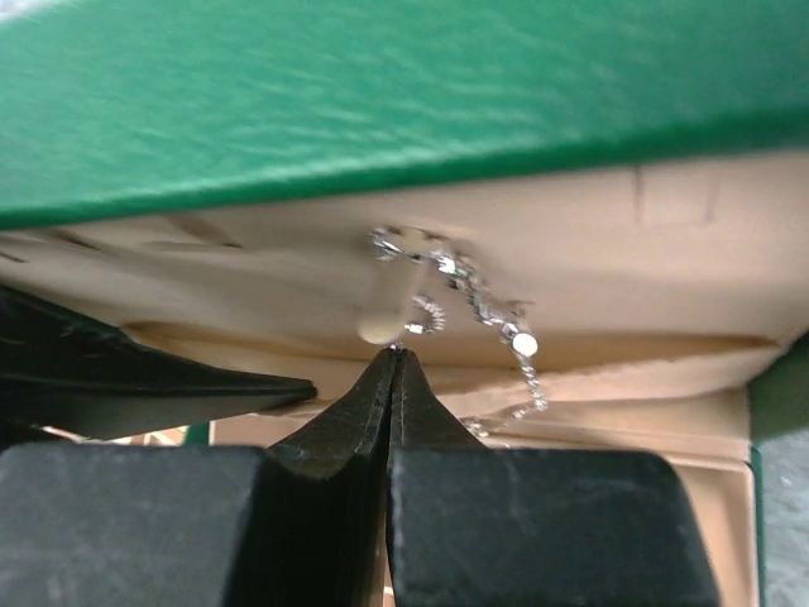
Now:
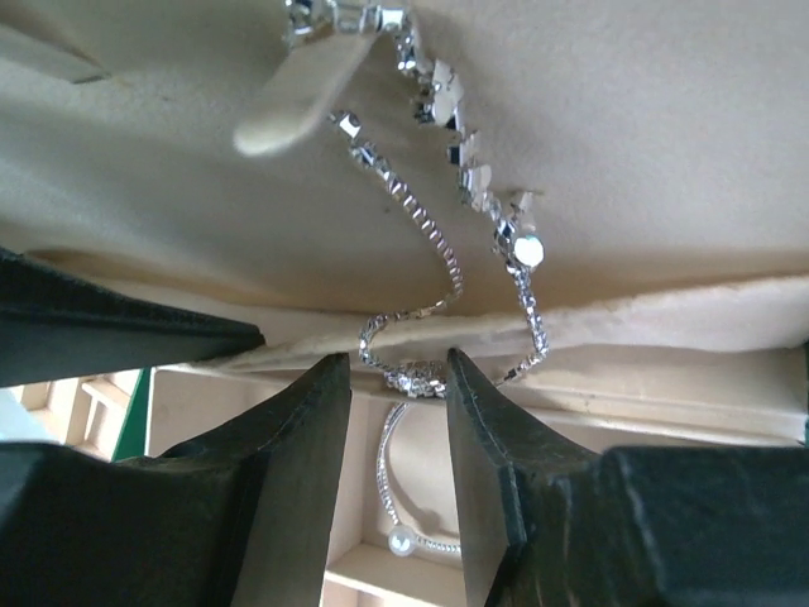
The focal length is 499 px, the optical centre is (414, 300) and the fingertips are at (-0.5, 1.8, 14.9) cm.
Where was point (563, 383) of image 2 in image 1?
[559, 419]
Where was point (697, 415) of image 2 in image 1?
[662, 442]
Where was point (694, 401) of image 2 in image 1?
[659, 432]
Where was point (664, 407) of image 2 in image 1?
[636, 436]
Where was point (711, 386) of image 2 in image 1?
[671, 421]
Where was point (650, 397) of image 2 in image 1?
[626, 429]
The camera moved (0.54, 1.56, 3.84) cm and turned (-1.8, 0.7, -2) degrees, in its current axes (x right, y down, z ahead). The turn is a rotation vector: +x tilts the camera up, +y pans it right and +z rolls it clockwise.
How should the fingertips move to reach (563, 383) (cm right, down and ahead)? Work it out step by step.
In image 1: (559, 419)
Lens distortion: small
Without the rotation = (559, 419) rotated by (1.8, -0.7, 2) degrees = (547, 407)
Disparity in y = 407 − 383 = 24 px
Pixels from centre = 407 − 300 = 107 px
Depth = (focal length × move down − pixels from centre × move ahead) / disparity = (499 × 1.56 − 107 × 3.84) / 24 = (778.44 − 410.88) / 24 = 367.56 / 24 = 15.3 cm
Right of the camera = (x − centre x) × depth / focal length = (563 − 414) × 15.3 / 499 = 4.6 cm
Down from the camera = (y − centre y) × depth / focal length = (383 − 300) × 15.3 / 499 = 2.5 cm
From the fingertips = (right, down, depth) − fingertips = (4.6, 2.5, 15.3) − (-0.5, 1.8, 14.9) = (5.1, 0.7, 0.4) cm
Between the fingers? no
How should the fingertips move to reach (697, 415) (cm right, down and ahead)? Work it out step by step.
In image 1: (662, 442)
Lens distortion: small
Without the rotation = (662, 442) rotated by (1.8, -0.7, 2) degrees = (648, 433)
Disparity in x = 648 − 697 = -49 px
Pixels from centre = 648 − 414 = 234 px
Depth = (focal length × move right − pixels from centre × move ahead) / disparity = (499 × 0.54 − 234 × 3.84) / (-49) = (269.46 − 898.56) / (-49) = -629.1 / (-49) = 12.8 cm
Right of the camera = (x − centre x) × depth / focal length = (697 − 414) × 12.8 / 499 = 7.3 cm
Down from the camera = (y − centre y) × depth / focal length = (415 − 300) × 12.8 / 499 = 2.9 cm
From the fingertips = (right, down, depth) − fingertips = (7.3, 2.9, 12.8) − (-0.5, 1.8, 14.9) = (7.8, 1.1, -2.1) cm
Between the fingers? no
